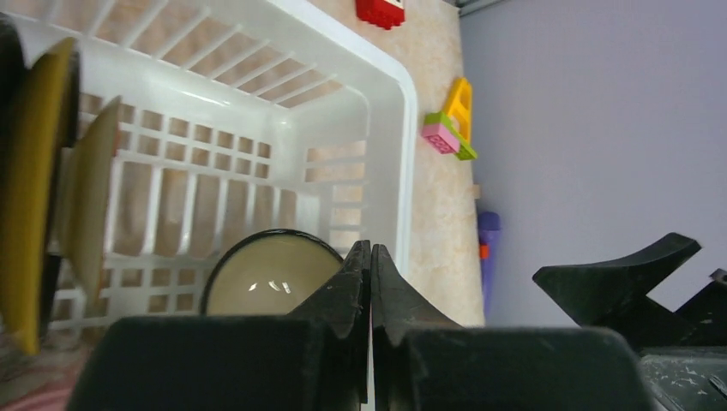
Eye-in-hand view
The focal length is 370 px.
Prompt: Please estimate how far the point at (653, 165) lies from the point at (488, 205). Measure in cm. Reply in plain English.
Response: Going straight from the point at (653, 165) to the point at (488, 205) covers 28.4 cm.

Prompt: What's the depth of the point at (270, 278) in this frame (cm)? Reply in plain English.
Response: The point at (270, 278) lies at roughly 28.7 cm from the camera.

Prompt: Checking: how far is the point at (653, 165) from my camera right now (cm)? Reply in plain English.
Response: The point at (653, 165) is at a depth of 57.5 cm.

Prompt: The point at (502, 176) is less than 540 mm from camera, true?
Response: no

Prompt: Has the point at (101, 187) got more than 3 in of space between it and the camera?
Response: yes

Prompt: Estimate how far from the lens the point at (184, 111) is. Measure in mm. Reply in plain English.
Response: The camera sees the point at (184, 111) at a depth of 301 mm.

